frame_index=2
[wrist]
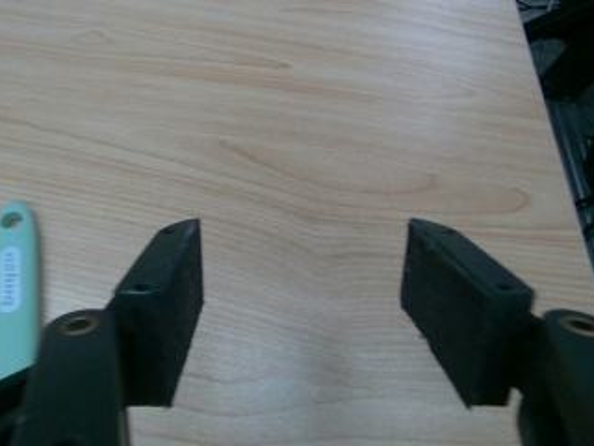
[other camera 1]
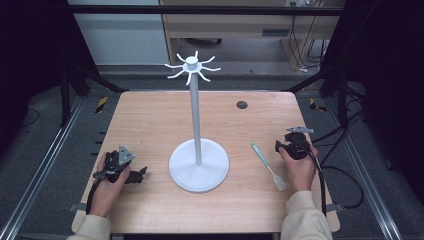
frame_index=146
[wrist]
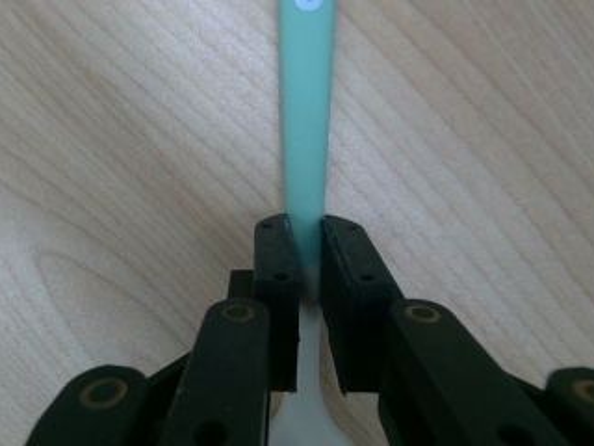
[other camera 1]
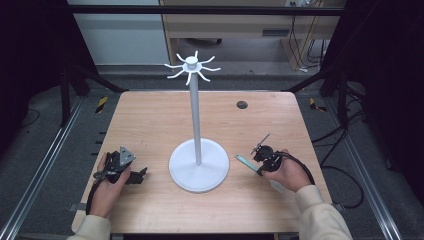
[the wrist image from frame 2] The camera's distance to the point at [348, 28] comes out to 23.2 cm.
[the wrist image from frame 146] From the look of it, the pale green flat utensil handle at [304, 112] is 8.8 cm from the camera.
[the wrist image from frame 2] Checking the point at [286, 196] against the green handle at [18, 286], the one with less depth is the green handle at [18, 286].
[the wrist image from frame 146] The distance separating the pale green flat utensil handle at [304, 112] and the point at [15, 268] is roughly 9.0 cm.
